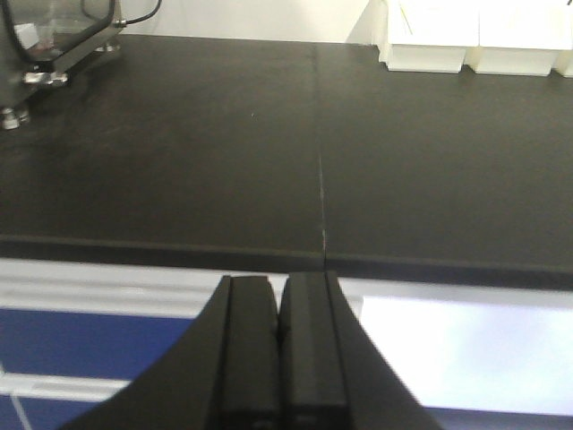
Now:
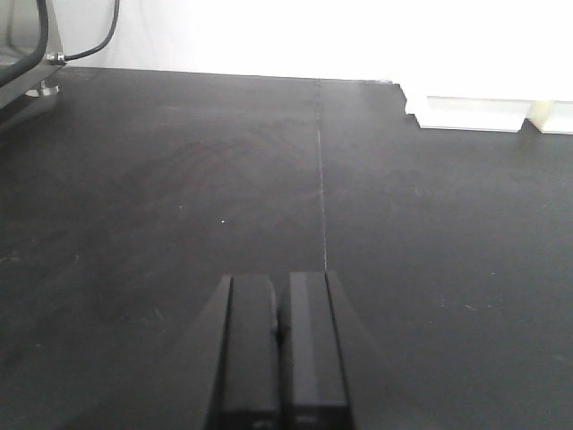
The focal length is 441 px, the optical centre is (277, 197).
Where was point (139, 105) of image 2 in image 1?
[180, 57]
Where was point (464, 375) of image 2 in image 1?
[391, 170]
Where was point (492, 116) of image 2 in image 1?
[440, 60]
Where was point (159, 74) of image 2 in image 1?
[191, 39]
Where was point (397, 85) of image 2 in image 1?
[374, 45]
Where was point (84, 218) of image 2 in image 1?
[161, 112]
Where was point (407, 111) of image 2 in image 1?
[380, 60]
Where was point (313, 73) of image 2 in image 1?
[311, 38]
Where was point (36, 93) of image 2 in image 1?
[102, 49]
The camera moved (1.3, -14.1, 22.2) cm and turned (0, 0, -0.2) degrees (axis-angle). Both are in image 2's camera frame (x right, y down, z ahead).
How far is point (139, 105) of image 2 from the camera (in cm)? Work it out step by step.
Same point in image 1: (180, 57)
Lens distortion: small
Corrected for the turn = (180, 57) rotated by (0, 0, 0.2) degrees = (180, 57)
Disparity in y = 57 − 105 = -48 px
Pixels from centre = 57 − 197 = -140 px
Depth = (focal length × move down − pixels from centre × move ahead) / disparity = (441 × (-14.1) − (-140) × 22.2) / (-48) = (-6218.1 − (-3108)) / (-48) = -3110.1 / (-48) = 64.8 cm
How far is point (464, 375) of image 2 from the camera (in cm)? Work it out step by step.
Same point in image 1: (391, 170)
Lens distortion: small
Corrected for the turn = (391, 170) rotated by (0, 0, 0.2) degrees = (391, 170)
Disparity in y = 170 − 375 = -205 px
Pixels from centre = 170 − 197 = -27 px
Depth = (focal length × move down − pixels from centre × move ahead) / disparity = (441 × (-14.1) − (-27) × 22.2) / (-205) = (-6218.1 − (-599.4)) / (-205) = -5618.7 / (-205) = 27.4 cm
